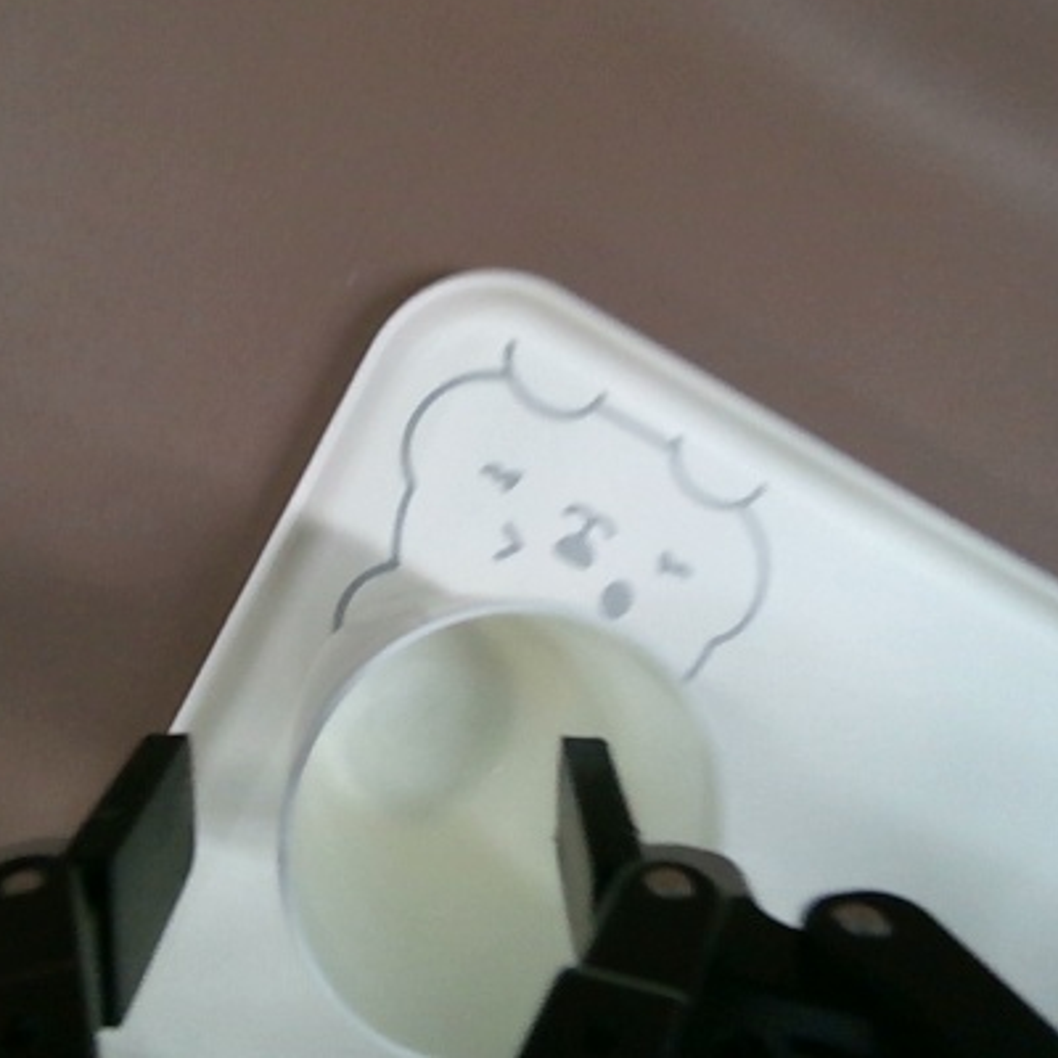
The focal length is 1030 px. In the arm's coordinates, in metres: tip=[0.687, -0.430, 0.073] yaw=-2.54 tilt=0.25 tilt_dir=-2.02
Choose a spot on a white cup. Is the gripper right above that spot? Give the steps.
White cup: at (419, 818)
Where the gripper would land: (325, 720)
Error right in the picture ≈ 0.020 m
Error up in the picture ≈ -0.022 m
Picture right, in the arm's axes = (cos(yaw), sin(yaw)) = (cos(-2.54), sin(-2.54)) = (-0.824, -0.566)
Picture up, in the arm's axes = (-sin(yaw), cos(yaw)) = (0.566, -0.824)
Move = error right × picture right + error up × picture up = 0.020 × (-0.824, -0.566) + (-0.022) × (0.566, -0.824) = (-0.029, 0.007) m
Goal = tip + move = (0.687, -0.430) + (-0.029, 0.007) = (0.658, -0.423) m
Length of the move = √((-0.029)² + 0.007²) = 0.030 m
Lined up (within 0.02 m)? 0.030 ≥ 0.02, so no
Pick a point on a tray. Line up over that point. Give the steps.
Tray: at (942, 728)
Where the gripper would land: (325, 720)
Error right in the picture ≈ 0.164 m
Error up in the picture ≈ -0.016 m
Picture right, in the arm's axes = (cos(yaw), sin(yaw)) = (cos(-2.54), sin(-2.54)) = (-0.824, -0.566)
Picture up, in the arm's axes = (-sin(yaw), cos(yaw)) = (0.566, -0.824)
Move = error right × picture right + error up × picture up = 0.164 × (-0.824, -0.566) + (-0.016) × (0.566, -0.824) = (-0.144, -0.080) m
Goal = tip + move = (0.687, -0.430) + (-0.144, -0.080) = (0.543, -0.510) m
Length of the move = √((-0.144)² + (-0.080)²) = 0.165 m
Lined up before the move (within 0.02 m)? 0.165 ≥ 0.02, so no
